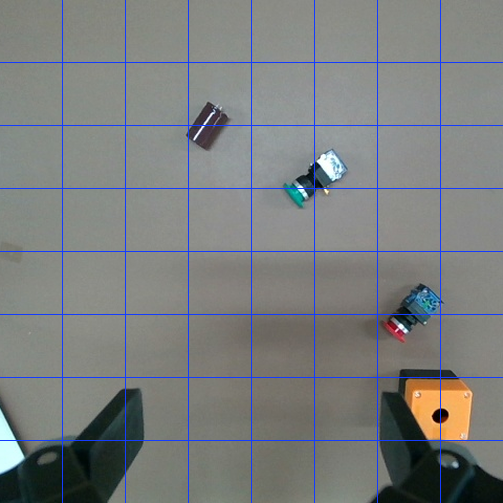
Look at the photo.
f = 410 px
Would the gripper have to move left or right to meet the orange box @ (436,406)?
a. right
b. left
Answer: a
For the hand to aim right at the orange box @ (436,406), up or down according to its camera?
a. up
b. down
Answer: b
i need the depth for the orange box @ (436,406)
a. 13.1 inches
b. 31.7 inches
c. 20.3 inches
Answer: c
